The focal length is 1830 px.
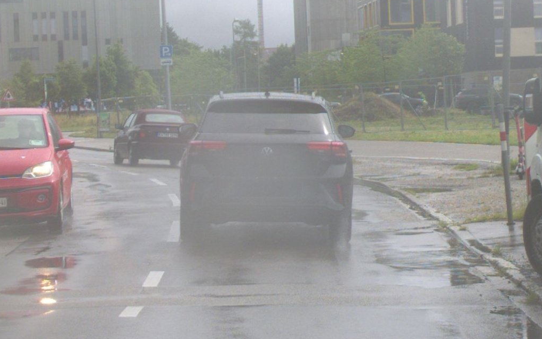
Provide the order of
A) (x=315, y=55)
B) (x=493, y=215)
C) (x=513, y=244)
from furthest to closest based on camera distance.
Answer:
1. (x=493, y=215)
2. (x=315, y=55)
3. (x=513, y=244)

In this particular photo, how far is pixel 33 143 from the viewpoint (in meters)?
21.9

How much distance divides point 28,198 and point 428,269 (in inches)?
254

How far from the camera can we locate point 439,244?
56.7ft

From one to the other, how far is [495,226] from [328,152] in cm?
272

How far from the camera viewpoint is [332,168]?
700 inches

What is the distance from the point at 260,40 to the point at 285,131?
93 centimetres

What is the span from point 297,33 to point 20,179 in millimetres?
5486

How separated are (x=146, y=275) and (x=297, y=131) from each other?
3403 mm

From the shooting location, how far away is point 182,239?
18.2 metres

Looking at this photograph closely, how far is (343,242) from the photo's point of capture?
58.0 feet

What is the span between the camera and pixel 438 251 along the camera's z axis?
57.9 ft

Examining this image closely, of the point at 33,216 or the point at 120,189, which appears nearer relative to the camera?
the point at 120,189

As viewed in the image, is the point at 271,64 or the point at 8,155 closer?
the point at 271,64

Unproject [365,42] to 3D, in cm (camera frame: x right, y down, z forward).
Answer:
(92, -123, 1778)

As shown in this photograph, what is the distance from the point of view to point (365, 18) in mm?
17773

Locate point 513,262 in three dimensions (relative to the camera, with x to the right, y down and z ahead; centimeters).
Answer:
(230, 88, 1724)

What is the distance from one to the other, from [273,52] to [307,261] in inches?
102

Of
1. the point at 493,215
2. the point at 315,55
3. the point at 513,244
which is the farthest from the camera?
the point at 493,215

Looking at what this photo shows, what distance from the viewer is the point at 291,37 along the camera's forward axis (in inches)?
698

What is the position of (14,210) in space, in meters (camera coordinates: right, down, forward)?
(-3.03, 0.48, 21.70)

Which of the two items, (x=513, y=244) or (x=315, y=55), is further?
(x=315, y=55)

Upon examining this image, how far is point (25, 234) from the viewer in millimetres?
21709
